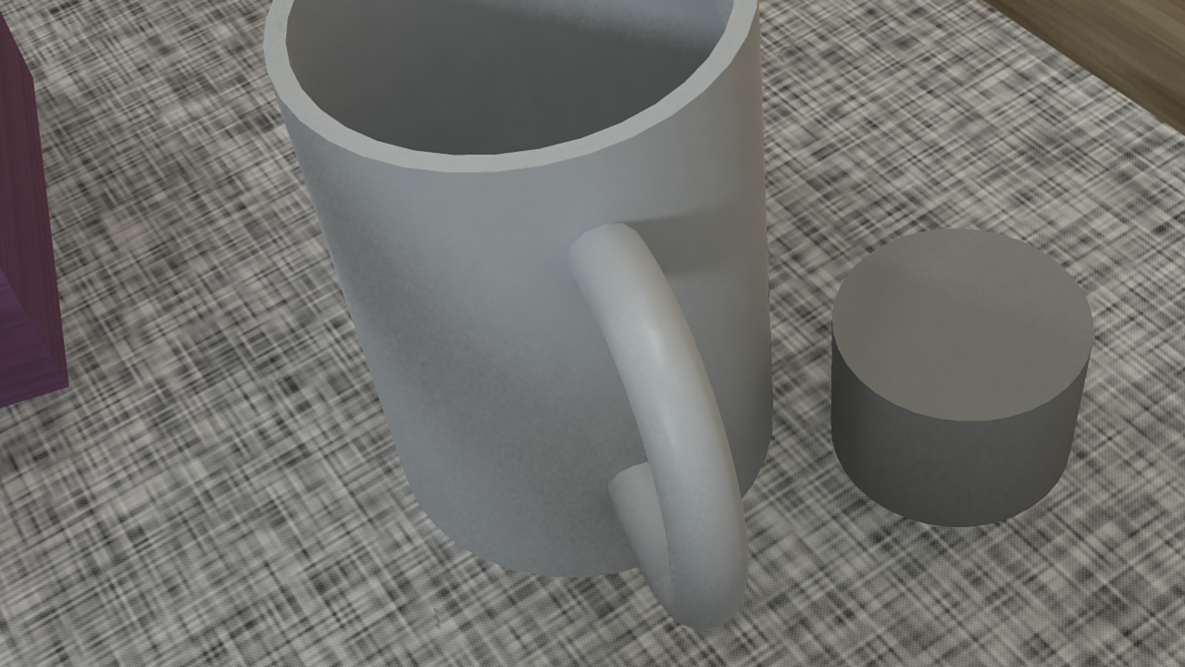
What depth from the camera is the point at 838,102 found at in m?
0.32

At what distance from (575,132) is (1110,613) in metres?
0.12

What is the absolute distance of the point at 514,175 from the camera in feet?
0.60

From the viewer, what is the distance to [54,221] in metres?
0.32

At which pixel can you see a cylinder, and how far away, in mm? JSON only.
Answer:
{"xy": [957, 375], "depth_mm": 235}

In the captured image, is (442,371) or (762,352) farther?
(762,352)

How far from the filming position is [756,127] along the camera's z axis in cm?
21.1

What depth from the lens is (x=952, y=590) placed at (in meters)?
0.24

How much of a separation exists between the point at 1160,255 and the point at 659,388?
14.2cm

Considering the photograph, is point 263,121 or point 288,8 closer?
point 288,8

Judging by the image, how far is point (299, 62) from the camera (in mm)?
212

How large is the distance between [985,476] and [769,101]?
0.11 metres

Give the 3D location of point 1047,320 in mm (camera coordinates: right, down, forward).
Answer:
(70, -2, 240)

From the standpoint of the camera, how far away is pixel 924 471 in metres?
0.24

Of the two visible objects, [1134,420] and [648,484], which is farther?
[1134,420]

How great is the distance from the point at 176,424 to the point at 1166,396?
17.3 centimetres

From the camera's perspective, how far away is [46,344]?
0.28 metres

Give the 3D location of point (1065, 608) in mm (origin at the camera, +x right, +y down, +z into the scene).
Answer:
(72, 42, 238)
